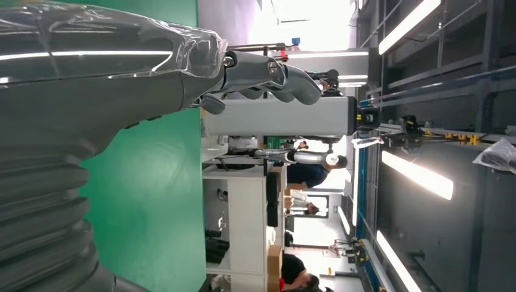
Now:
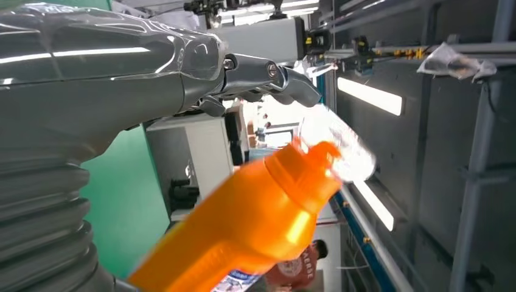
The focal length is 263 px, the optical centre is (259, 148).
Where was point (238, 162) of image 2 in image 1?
[272, 223]
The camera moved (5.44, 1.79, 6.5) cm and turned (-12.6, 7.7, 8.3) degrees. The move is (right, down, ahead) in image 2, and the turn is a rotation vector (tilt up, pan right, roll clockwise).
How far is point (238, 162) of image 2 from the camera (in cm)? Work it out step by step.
In image 1: (272, 223)
Lens distortion: small
Without the rotation = (272, 223) rotated by (12.6, -7.7, -8.3) degrees = (243, 163)
Shift in x = 243 - 238 = 5 px, too small to triangulate
Depth ≈ 292.1 cm
